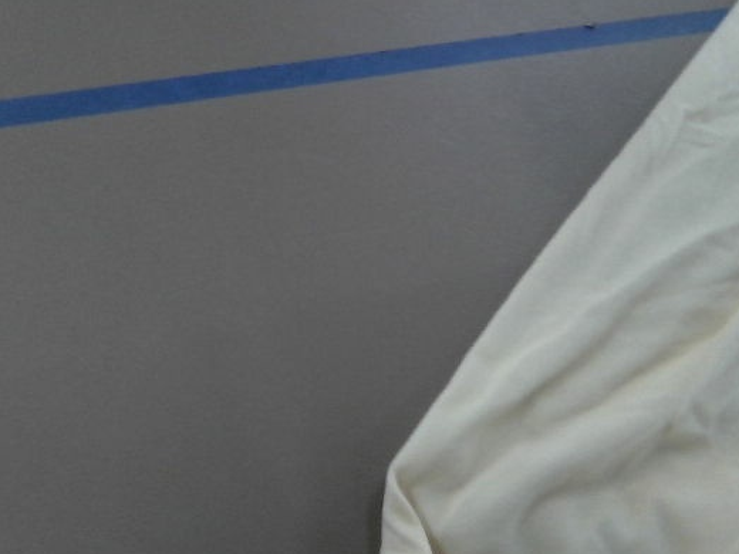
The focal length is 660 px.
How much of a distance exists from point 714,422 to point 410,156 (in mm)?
120

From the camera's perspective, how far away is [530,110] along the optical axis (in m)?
0.23

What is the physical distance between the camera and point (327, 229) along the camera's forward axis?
20.0cm

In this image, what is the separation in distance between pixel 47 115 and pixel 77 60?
0.87 inches

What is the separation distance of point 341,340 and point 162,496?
6.1 cm

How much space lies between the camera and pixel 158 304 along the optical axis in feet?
0.61

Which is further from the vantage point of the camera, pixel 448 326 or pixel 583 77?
pixel 583 77

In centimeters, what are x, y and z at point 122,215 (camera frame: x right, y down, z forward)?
(-7.2, -1.8, 19.4)

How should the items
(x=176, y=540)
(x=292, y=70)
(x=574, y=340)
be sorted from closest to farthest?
(x=176, y=540) → (x=574, y=340) → (x=292, y=70)

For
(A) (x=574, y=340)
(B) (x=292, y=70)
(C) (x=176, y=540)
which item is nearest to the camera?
(C) (x=176, y=540)

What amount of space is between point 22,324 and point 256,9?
12.7 centimetres

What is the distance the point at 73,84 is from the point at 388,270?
11.4cm

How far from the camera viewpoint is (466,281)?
0.20 m

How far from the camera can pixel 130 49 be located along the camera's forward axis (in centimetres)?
21.5

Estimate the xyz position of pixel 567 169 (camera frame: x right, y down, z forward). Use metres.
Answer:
(0.066, -0.036, 0.218)

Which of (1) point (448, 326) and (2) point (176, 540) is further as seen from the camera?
(1) point (448, 326)

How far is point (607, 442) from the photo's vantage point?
17.8 cm

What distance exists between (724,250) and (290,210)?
0.452 feet

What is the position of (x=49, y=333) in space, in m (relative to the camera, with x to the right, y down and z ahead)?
(-0.086, 0.015, 0.179)

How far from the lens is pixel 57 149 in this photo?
0.20 m

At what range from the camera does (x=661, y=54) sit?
241 millimetres

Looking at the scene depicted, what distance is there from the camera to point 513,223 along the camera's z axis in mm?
209
